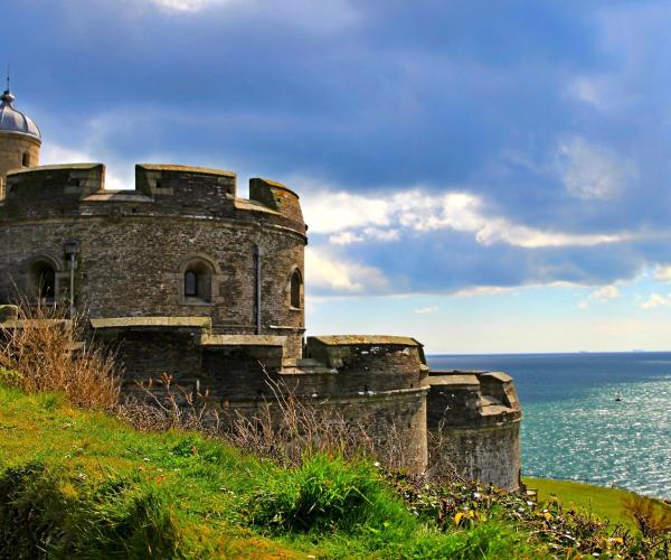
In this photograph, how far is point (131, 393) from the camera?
11.0 meters

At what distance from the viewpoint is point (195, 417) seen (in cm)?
900

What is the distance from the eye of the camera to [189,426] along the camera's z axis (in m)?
9.02

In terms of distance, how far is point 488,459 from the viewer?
53.7ft

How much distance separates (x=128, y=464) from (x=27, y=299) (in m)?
9.83

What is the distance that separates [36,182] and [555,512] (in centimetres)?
1315

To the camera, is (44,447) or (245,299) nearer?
(44,447)

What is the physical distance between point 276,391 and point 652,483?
97.8ft

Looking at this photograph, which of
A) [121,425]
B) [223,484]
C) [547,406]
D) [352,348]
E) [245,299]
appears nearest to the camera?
[223,484]

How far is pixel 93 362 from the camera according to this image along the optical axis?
10250 millimetres

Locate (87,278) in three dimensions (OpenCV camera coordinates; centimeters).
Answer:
(-536, -4, 1375)

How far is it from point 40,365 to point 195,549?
724 centimetres

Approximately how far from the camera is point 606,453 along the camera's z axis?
4362 centimetres

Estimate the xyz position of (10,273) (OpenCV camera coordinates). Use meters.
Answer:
(-7.24, -0.14, 14.17)

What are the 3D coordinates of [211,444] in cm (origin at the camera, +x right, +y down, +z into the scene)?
(-127, 168, 652)

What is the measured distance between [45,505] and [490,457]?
1354 cm

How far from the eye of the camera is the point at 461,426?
1577cm

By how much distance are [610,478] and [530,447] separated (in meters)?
10.8

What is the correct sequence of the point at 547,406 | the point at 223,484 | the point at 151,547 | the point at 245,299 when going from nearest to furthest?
1. the point at 151,547
2. the point at 223,484
3. the point at 245,299
4. the point at 547,406

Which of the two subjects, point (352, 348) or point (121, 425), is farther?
point (352, 348)

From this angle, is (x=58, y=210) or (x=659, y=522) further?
(x=58, y=210)

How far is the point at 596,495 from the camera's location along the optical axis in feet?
84.1

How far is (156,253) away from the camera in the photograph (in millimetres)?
13977
